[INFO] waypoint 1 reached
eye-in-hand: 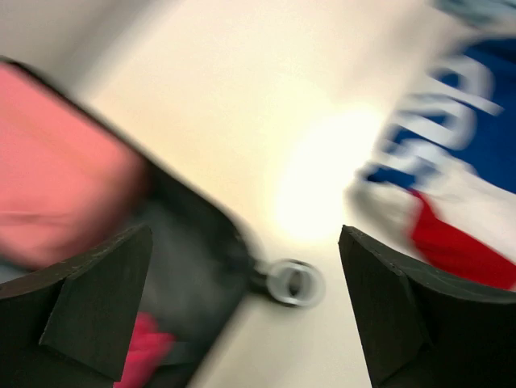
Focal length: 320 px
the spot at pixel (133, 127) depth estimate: 46 centimeters
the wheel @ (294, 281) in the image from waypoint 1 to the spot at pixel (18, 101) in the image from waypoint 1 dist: 34 centimeters
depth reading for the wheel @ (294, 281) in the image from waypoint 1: 36 centimeters
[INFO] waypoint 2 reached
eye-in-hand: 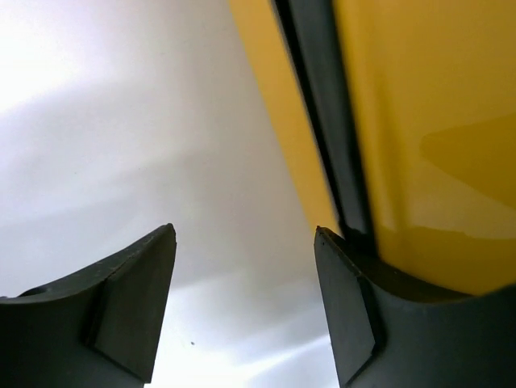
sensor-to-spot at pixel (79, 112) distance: 20 centimeters
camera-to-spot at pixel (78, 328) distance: 7 centimeters
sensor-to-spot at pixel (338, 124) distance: 12 centimeters
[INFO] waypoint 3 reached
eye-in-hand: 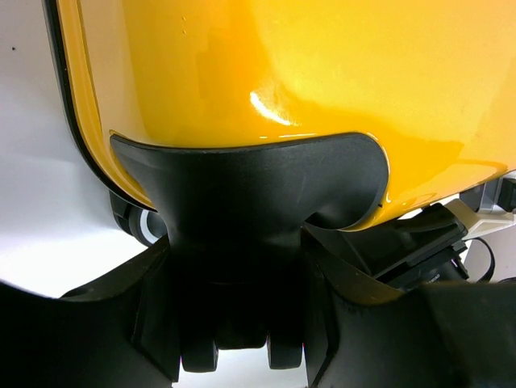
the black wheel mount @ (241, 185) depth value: 8 centimeters
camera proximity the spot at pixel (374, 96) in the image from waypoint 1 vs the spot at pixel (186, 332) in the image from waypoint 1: The spot at pixel (186, 332) in the image from waypoint 1
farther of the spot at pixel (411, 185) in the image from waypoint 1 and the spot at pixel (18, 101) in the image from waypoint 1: The spot at pixel (411, 185) in the image from waypoint 1
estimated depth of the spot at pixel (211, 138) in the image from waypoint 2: 22 centimeters
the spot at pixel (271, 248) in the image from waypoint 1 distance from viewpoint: 42 centimeters
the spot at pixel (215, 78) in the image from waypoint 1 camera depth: 48 centimeters
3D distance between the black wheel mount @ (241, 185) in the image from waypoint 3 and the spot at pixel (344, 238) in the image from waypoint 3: 20 centimeters
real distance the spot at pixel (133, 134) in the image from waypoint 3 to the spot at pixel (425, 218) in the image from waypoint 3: 24 centimeters
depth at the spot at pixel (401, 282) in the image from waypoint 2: 8 centimeters
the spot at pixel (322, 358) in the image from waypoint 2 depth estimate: 29 centimeters
